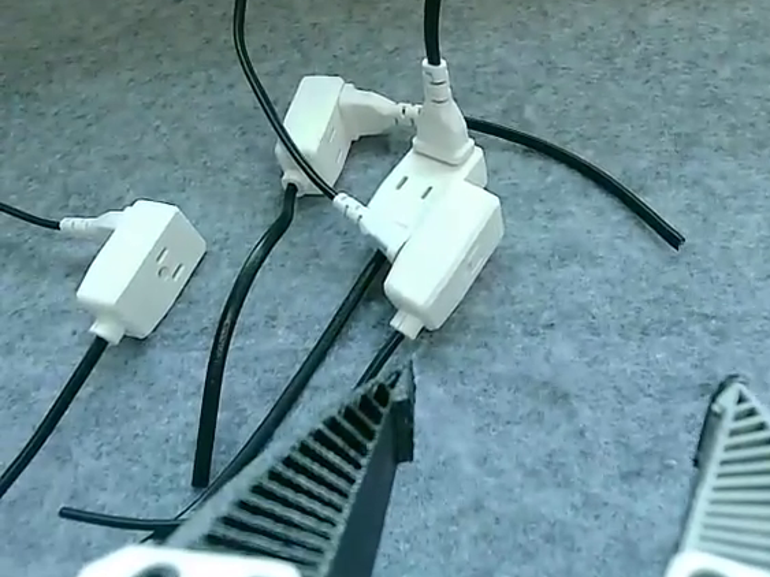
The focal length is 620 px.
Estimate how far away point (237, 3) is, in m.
0.265
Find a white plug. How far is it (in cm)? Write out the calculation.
Location: (147, 261)
Endpoints: (102, 336), (177, 208)
Apparent size = √((177 − 102)² + (336 − 208)²) = 148 px
Physical size ≈ 5.5 cm
Depth = focal length × physical size / apparent size = 620 × 5.5 / 148 = 23.0 cm
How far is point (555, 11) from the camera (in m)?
0.317
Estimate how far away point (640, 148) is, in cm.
25.6
